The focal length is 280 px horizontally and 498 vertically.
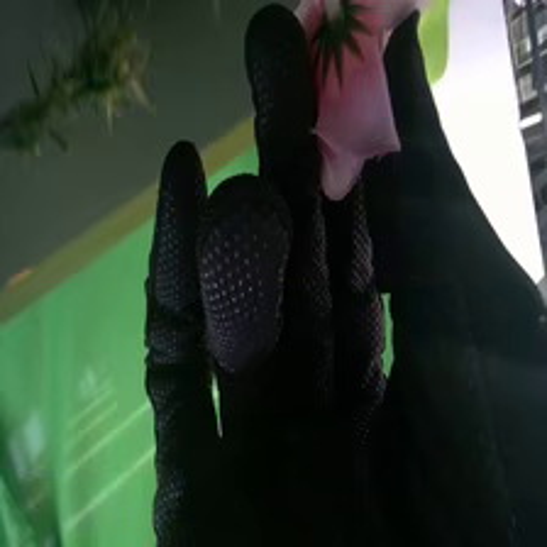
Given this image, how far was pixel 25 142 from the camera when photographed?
0.230 ft

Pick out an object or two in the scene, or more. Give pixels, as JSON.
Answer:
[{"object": "pink flower", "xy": [355, 115]}]

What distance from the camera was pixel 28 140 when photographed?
0.070 m
